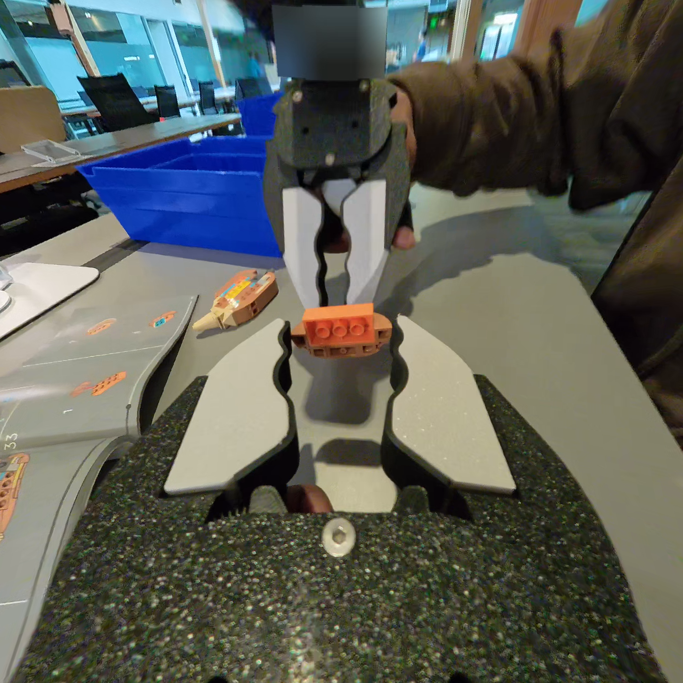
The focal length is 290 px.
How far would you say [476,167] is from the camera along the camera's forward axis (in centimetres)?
28.0

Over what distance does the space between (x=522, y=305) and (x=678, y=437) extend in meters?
0.141

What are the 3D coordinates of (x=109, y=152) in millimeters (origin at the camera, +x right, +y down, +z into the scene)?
(-1249, -1014, 1540)

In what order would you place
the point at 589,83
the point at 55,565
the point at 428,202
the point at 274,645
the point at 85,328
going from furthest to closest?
the point at 428,202, the point at 85,328, the point at 589,83, the point at 55,565, the point at 274,645

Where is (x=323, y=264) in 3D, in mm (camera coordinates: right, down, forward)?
(-12, -52, 191)

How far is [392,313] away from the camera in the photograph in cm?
28.1

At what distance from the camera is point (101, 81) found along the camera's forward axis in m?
2.251

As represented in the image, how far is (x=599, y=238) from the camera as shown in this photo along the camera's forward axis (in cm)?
204.2

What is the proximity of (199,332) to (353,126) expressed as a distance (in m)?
0.214

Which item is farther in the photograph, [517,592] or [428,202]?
[428,202]

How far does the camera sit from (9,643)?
0.378ft

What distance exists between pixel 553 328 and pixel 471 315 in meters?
0.068

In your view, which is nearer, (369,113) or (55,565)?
(55,565)

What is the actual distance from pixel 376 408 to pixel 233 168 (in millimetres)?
522

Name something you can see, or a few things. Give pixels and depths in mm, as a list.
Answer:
- bench (499, 332): 252 mm
- open instruction booklet (103, 354): 244 mm

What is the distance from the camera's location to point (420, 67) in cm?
23.7

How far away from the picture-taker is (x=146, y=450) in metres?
0.069

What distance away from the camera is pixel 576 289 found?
29.1 centimetres
